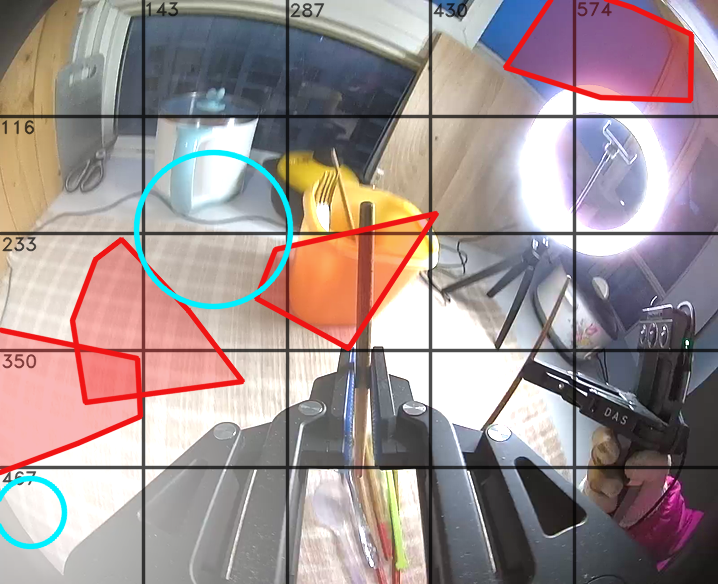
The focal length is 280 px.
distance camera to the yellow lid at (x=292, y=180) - 39cm.
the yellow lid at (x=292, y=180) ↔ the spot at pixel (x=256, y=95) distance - 26cm.
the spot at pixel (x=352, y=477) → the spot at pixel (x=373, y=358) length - 20cm.
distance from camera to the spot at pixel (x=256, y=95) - 44cm.
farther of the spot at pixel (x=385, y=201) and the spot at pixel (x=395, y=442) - The spot at pixel (x=385, y=201).
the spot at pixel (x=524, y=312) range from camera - 60cm.
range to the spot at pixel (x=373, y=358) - 11cm.
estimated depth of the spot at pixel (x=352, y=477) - 23cm.
